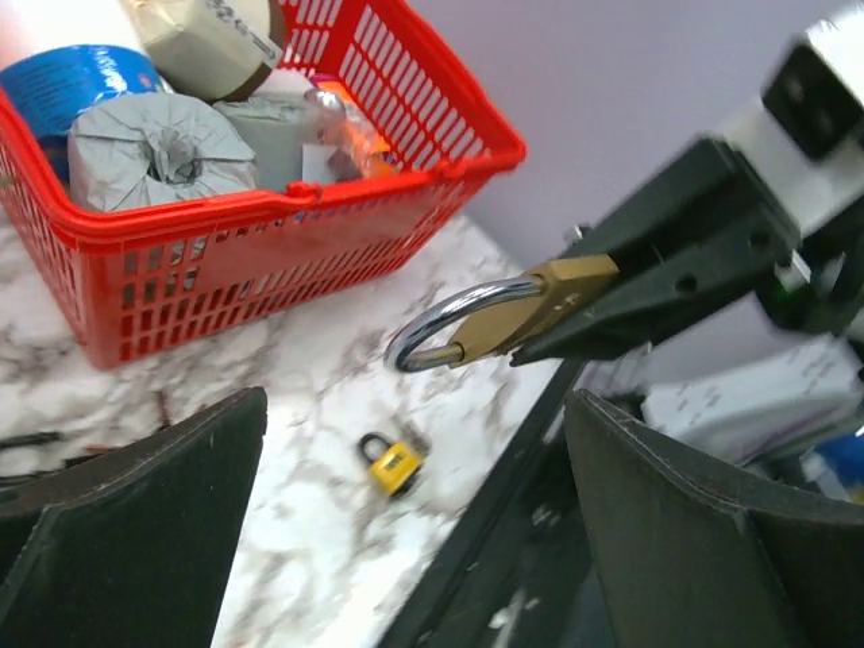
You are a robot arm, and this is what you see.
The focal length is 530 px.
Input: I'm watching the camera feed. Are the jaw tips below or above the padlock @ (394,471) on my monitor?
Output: above
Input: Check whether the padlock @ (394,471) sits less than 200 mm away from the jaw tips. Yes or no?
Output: no
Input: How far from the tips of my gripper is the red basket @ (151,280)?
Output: roughly 295 mm
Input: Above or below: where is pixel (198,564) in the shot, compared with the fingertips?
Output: below
